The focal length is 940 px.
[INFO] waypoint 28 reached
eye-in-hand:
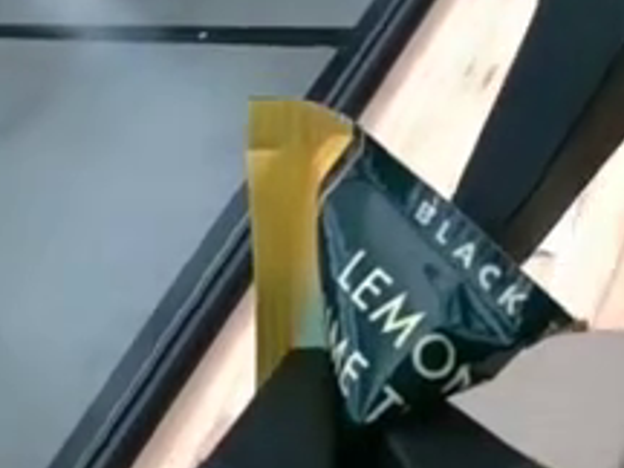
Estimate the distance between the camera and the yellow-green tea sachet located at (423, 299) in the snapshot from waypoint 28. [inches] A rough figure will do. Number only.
4
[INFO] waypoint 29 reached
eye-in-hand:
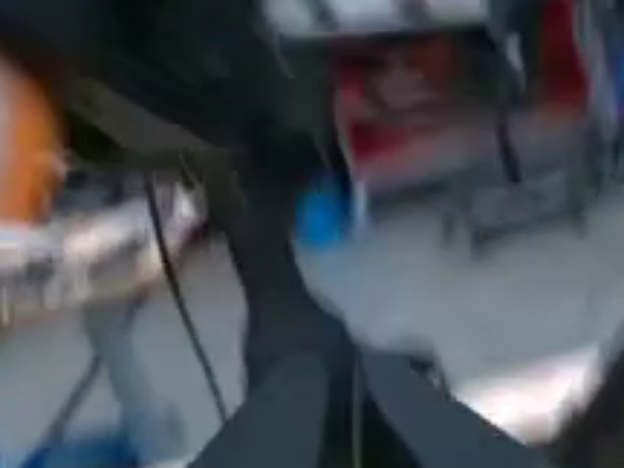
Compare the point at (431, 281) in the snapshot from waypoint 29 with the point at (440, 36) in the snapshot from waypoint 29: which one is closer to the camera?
point at (440, 36) in the snapshot from waypoint 29
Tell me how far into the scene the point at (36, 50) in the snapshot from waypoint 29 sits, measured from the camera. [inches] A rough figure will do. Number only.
7
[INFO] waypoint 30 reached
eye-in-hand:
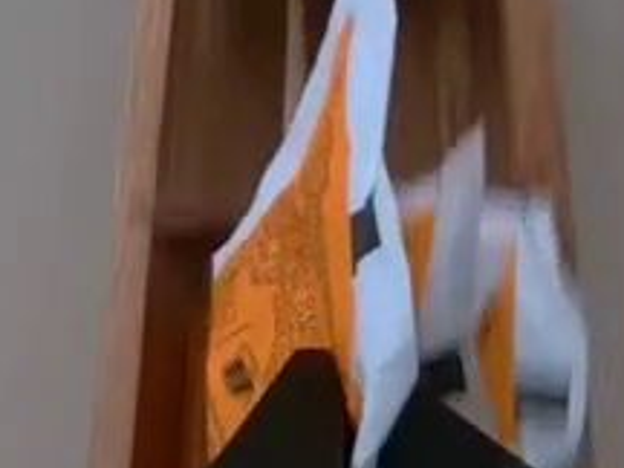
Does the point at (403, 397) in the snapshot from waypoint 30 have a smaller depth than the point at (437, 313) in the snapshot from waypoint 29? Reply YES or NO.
YES
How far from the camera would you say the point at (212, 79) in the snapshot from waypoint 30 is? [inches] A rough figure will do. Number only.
8
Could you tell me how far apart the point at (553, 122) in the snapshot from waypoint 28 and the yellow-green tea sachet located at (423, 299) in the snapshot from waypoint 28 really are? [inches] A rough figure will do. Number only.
1
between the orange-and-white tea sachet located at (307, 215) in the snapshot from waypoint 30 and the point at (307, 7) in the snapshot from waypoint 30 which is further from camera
point at (307, 7) in the snapshot from waypoint 30
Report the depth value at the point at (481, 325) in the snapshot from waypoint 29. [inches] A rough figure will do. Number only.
123
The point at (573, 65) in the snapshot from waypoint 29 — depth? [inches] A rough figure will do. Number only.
161
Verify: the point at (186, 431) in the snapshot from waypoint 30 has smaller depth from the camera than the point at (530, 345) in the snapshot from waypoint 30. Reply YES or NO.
NO
